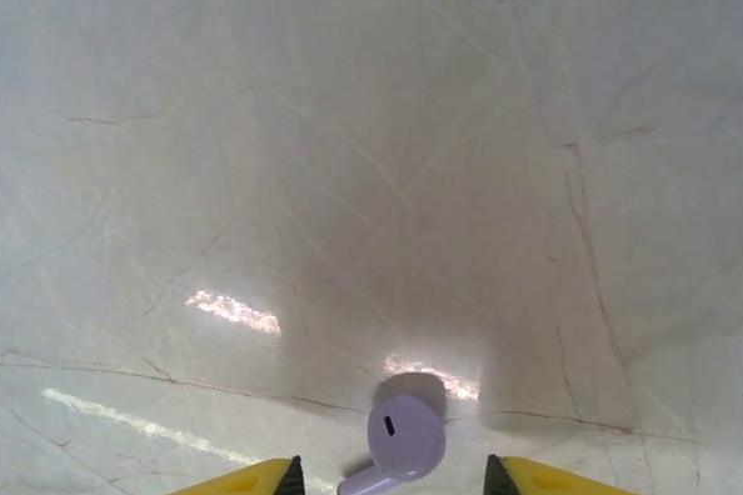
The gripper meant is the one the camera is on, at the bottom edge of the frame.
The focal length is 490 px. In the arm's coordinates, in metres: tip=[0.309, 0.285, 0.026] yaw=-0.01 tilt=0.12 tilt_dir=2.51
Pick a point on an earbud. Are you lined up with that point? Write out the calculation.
Earbud: pixel (407, 439)
Spot straight below the gripper: (395, 466)
Offset right in the picture ≈ 0.002 m
Offset up in the picture ≈ 0.005 m
Picture right, in the arm's axes = (cos(yaw), sin(yaw)) = (cos(-0.01), sin(-0.01)) = (1.000, -0.010)
Picture up, in the arm's axes = (-sin(yaw), cos(yaw)) = (0.010, 1.000)
Move = offset right × picture right + offset up × picture up = 0.002 × (1.000, -0.010) + 0.005 × (0.010, 1.000) = (0.002, 0.005) m
Goal = tip + move = (0.309, 0.285) + (0.002, 0.005) = (0.311, 0.290) m
Length of the move = √(0.002² + 0.005²) = 0.005 m
Lined up (within 0.02 m)? 0.005 < 0.02, so yes
